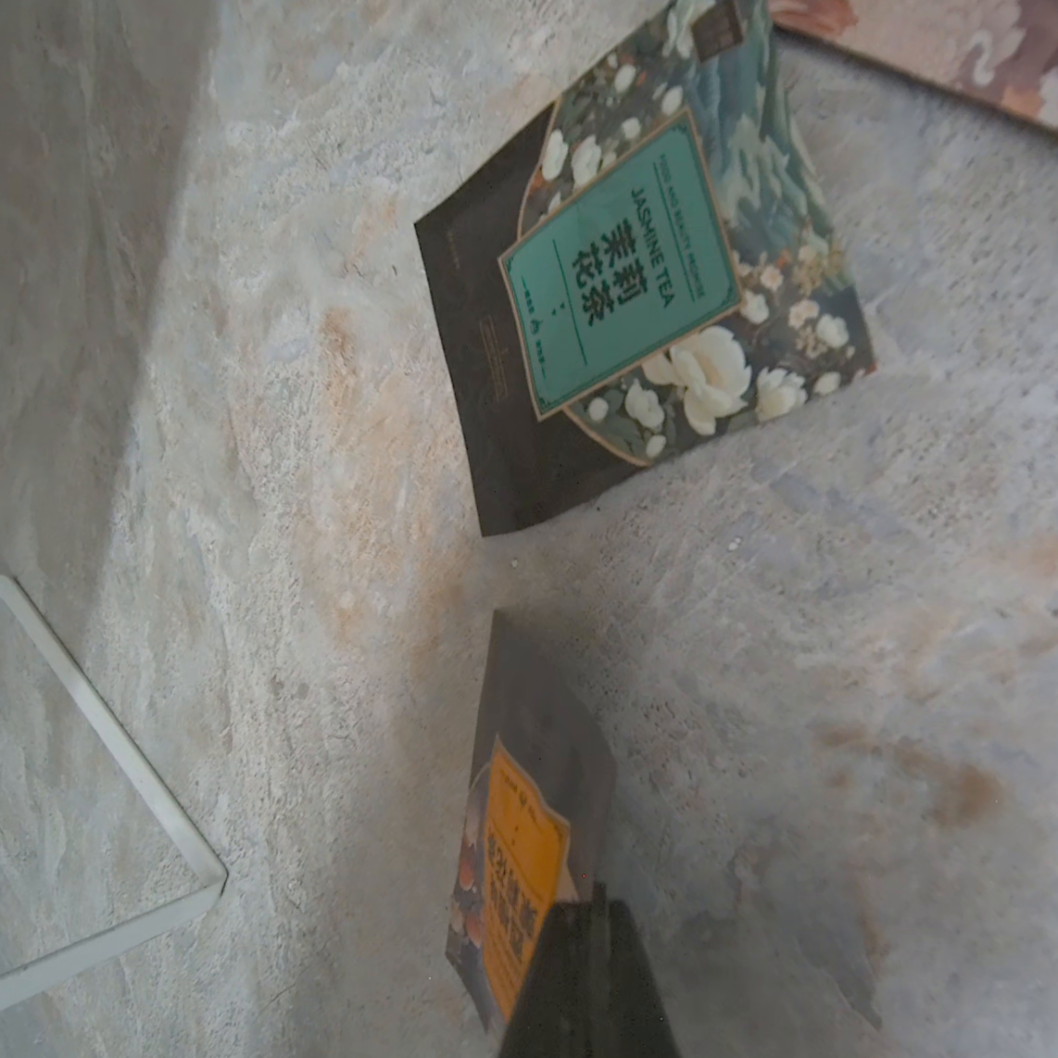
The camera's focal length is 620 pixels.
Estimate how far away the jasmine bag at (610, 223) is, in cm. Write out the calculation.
Physical size ≈ 7.8 cm
Opposite edges: (568, 89), (682, 453)
Size in pixels = √((682 − 568)² + (453 − 89)²) = 381 px
Depth = focal length × physical size / size in pixels = 620 × 7.8 / 381 = 12.7 cm
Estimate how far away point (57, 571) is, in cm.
26.7
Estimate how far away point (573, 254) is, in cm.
13.3
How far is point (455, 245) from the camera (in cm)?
15.1
